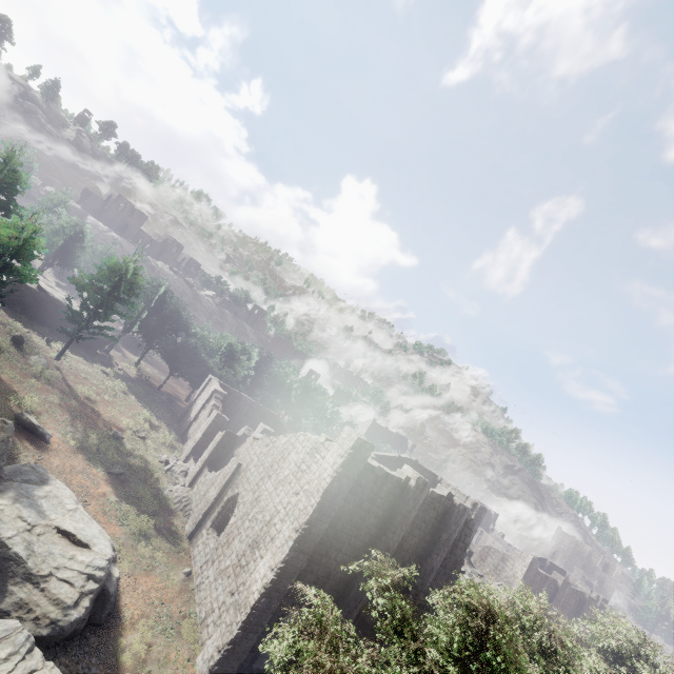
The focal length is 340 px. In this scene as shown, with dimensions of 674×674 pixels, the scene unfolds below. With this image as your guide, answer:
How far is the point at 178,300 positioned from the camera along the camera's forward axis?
4750 cm

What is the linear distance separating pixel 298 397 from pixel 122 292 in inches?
2008

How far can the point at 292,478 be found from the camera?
18797mm

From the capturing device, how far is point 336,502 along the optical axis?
16.3 m

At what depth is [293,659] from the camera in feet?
37.0

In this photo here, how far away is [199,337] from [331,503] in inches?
1599

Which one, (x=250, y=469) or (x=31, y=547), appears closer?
(x=31, y=547)

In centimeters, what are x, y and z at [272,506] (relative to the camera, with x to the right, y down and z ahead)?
(-361, 942, 1878)

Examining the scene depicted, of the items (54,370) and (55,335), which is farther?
(55,335)

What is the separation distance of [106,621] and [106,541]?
305 centimetres

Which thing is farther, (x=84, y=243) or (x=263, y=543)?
(x=84, y=243)

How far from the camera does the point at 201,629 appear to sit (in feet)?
56.1

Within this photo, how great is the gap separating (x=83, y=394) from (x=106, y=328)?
20.5 feet

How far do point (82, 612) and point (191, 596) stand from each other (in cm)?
817

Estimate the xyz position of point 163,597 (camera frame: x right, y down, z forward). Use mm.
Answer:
(-8988, 13523, 17484)

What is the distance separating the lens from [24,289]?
106 feet

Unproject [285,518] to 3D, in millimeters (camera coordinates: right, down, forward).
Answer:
(-2626, 9341, 17328)

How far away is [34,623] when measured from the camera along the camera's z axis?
442 inches

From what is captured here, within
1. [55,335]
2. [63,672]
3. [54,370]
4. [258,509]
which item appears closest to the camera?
[63,672]

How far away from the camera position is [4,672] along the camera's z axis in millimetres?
9055

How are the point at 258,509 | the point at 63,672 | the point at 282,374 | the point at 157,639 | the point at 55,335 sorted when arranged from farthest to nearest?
the point at 282,374, the point at 55,335, the point at 258,509, the point at 157,639, the point at 63,672

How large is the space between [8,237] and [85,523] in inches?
683

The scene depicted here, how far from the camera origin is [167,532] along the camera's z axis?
72.8 ft
